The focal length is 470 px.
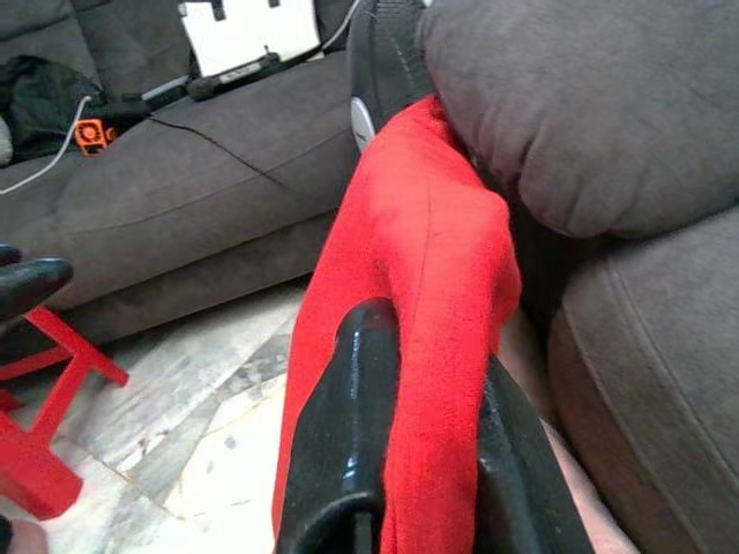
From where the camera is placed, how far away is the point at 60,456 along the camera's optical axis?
3.022ft

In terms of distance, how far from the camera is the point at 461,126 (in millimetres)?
303

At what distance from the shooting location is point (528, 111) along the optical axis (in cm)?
25.6

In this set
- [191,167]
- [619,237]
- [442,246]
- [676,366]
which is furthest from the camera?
[191,167]

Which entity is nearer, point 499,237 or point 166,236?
point 499,237

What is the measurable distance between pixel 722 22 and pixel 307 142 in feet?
2.21

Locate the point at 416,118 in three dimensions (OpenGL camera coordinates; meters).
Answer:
(0.035, 0.113, -0.347)

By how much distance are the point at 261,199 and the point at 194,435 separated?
0.45m

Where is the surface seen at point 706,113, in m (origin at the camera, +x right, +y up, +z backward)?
(0.171, 0.079, -0.236)

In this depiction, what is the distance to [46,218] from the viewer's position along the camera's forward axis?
2.884 ft

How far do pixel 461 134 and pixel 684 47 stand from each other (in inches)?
4.92

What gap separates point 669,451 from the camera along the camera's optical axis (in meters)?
0.23

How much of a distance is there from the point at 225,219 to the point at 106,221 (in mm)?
220

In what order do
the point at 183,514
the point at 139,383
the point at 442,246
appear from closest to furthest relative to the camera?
the point at 442,246 → the point at 183,514 → the point at 139,383

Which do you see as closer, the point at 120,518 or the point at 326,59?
the point at 120,518

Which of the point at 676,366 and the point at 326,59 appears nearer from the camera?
the point at 676,366

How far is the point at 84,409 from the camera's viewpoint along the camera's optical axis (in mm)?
1009

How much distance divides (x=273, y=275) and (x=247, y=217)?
6.22 inches

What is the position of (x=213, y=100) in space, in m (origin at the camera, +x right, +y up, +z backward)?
(-0.317, 0.342, -0.943)

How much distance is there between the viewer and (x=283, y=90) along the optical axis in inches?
34.52

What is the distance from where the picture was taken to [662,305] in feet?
0.77

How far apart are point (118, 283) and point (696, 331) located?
3.228 ft

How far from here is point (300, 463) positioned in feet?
0.20
